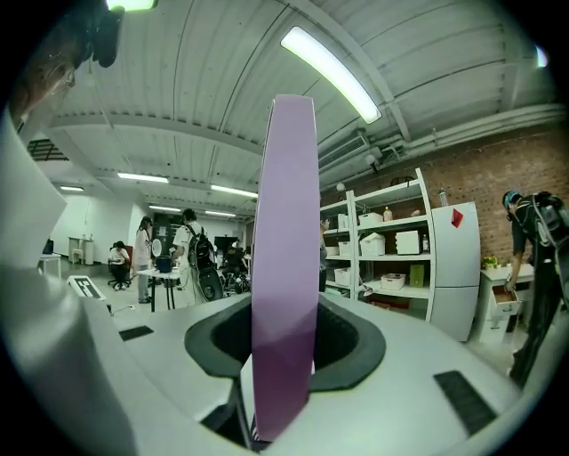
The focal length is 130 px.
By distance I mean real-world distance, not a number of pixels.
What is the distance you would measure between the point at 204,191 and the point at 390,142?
4.851 metres

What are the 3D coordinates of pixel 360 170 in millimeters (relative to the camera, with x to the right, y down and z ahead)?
(1446, -1088, 2284)

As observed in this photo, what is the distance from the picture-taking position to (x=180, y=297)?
240.0 cm

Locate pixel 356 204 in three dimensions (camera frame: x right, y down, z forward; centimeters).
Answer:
(117.4, -36.9, 204.0)

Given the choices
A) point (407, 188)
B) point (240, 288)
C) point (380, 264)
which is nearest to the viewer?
point (407, 188)

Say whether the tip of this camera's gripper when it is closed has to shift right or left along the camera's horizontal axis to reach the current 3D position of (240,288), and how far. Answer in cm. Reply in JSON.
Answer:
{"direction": "left", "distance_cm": 104.1}

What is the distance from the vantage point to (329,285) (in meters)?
2.082

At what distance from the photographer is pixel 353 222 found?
1830 mm

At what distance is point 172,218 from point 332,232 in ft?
21.636

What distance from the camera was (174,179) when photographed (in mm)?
2872

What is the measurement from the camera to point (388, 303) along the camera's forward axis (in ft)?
5.226

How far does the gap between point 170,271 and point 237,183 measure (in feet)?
8.981

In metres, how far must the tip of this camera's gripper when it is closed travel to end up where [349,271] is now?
2.039

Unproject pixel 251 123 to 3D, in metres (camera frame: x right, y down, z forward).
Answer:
(-0.513, -1.529, 1.658)

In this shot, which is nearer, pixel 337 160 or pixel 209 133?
pixel 209 133

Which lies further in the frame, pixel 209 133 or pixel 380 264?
pixel 380 264

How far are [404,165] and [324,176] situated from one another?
151.5 cm

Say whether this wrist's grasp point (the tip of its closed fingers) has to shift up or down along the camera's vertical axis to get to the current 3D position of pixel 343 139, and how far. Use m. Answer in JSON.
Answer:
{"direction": "up", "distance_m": 1.495}

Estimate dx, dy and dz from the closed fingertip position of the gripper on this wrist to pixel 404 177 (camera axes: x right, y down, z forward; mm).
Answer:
(1487, -667, 1189)

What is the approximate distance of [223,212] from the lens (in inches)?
199.14

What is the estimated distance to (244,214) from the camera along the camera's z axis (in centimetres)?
519.8

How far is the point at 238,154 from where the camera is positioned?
2.339 meters

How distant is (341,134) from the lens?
180.0cm

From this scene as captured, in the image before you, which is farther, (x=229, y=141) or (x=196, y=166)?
(x=196, y=166)

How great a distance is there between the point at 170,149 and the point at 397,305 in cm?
473.3

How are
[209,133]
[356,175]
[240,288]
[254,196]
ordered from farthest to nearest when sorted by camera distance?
[254,196]
[240,288]
[356,175]
[209,133]

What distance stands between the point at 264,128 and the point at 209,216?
471.8 centimetres
